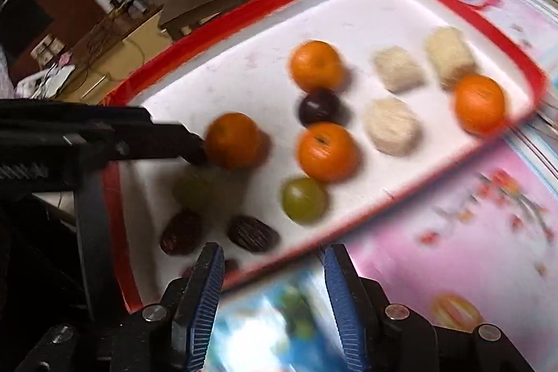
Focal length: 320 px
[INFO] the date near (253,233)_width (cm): 1.9
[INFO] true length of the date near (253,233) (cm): 3.0
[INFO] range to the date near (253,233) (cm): 17.8
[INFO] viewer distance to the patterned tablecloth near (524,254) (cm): 13.2
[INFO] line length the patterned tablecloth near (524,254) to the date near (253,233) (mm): 156
